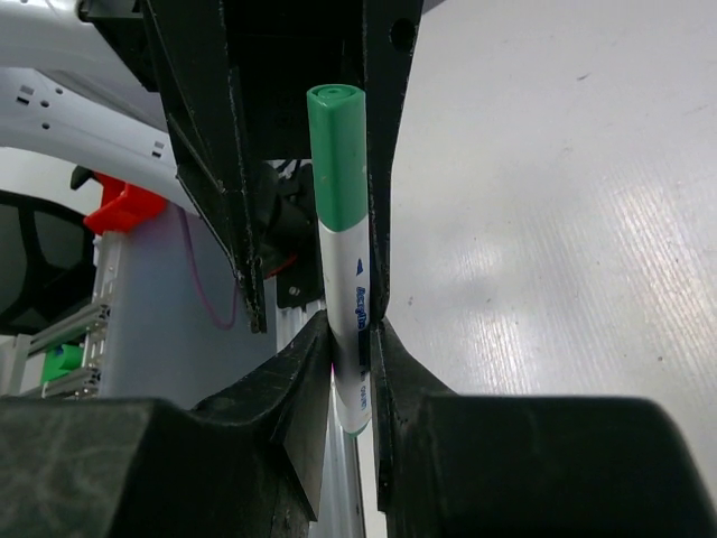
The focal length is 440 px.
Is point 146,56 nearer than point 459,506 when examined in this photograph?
No

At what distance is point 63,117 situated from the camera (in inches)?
14.45

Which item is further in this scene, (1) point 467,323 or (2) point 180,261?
(2) point 180,261

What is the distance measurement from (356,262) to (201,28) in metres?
0.071

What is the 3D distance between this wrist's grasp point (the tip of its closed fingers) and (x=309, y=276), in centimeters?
40.0

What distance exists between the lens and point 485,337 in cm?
40.7

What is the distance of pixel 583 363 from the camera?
1.165ft

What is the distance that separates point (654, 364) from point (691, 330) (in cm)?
3.6

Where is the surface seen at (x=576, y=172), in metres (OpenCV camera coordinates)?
(0.195, -0.088, 0.408)

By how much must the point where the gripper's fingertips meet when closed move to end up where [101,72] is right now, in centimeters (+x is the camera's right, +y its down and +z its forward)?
(-15.2, -13.4, 10.9)

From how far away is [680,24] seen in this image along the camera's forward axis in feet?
1.304

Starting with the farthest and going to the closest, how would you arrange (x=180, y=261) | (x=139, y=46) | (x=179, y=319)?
(x=180, y=261) → (x=179, y=319) → (x=139, y=46)

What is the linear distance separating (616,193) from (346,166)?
0.369 meters

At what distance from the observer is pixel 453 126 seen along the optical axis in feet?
1.664

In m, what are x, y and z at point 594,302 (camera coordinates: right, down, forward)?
(0.189, 0.029, 0.365)

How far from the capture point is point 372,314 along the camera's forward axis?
13.4 cm

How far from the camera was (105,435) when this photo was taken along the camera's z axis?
3.3 cm

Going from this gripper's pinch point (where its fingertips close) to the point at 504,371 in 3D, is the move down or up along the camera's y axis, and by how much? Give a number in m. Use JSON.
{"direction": "down", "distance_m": 0.074}

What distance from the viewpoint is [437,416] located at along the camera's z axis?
0.111 ft

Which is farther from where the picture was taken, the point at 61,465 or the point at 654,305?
the point at 654,305

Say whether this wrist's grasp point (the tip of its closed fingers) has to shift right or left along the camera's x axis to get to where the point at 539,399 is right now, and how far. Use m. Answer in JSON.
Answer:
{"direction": "right", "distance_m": 0.019}

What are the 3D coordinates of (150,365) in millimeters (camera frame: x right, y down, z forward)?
(-341, 155, 688)

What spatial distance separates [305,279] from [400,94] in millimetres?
432

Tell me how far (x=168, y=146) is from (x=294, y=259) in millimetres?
203

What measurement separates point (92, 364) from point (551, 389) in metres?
0.768

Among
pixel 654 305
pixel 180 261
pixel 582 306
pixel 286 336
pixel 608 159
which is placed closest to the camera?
pixel 654 305

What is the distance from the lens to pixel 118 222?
826 millimetres
